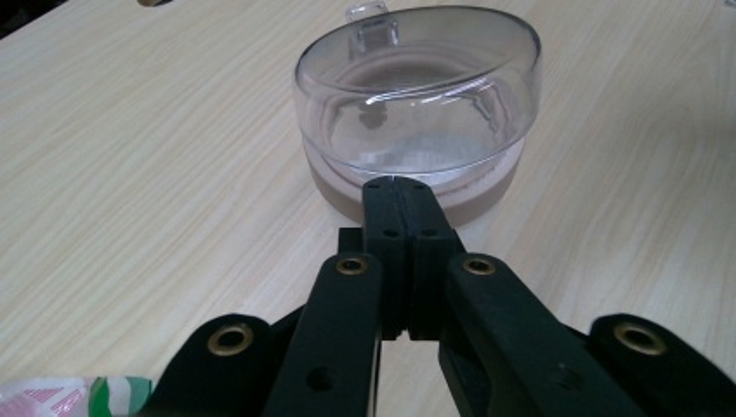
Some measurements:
Which is further into the scene, point (328, 299) or point (52, 138)? Answer in a sentence.

Checking point (328, 299) against point (52, 138), the farther from the camera turns out to be point (52, 138).

I need to know if point (540, 221) is closer than 39 centimeters to the camera.

yes

Please estimate how far point (346, 322) lies from point (167, 337). In cm, please. Tell me briefly.

From point (346, 322) to point (167, 337) it is 17.8 centimeters.

What's the z-distance of point (167, 337) from the camera? In cm, please. Tell me briefly.

The range from the camera to point (167, 337) is 19.7 centimeters.

How far is point (346, 322) from where the picture was taken? In cm, please. Answer in a sentence.

The distance between the camera and point (346, 322) comes out to 6.0 centimeters.

Need depth of point (299, 221) from the camera. In cm, please. Tell me briefly.

The camera sees point (299, 221) at a depth of 22.6 centimeters.

What's the camera depth reading for point (679, 145)? In cm, please. Answer in a sentence.

The estimated depth of point (679, 145) from the camera is 22.9 centimeters.

